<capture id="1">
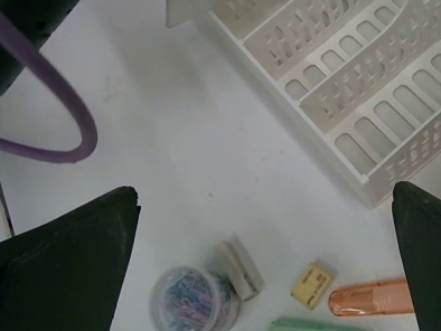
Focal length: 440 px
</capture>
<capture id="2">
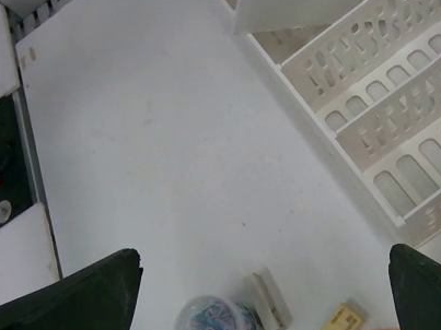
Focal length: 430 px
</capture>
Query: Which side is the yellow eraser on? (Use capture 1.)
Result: right
